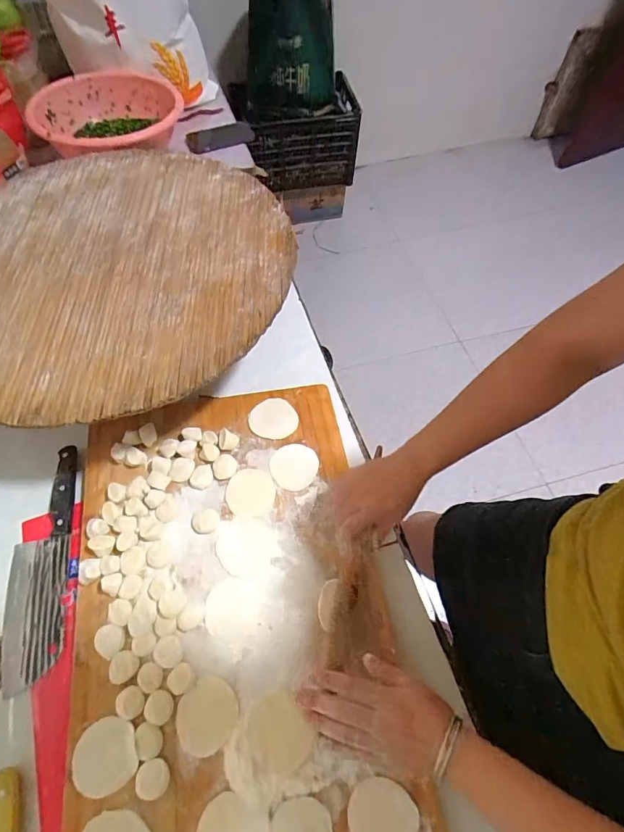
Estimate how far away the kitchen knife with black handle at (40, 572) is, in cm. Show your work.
Opposite edges: (64, 448), (22, 692)
True size ≈ 33.0 cm
Apparent size = √((64 − 22)² + (692 − 448)²) = 248 px
Focal length ≈ 410 px
Depth = focal length × true size ÷ apparent size = 410 × 33.0 ÷ 248 = 54.6 cm
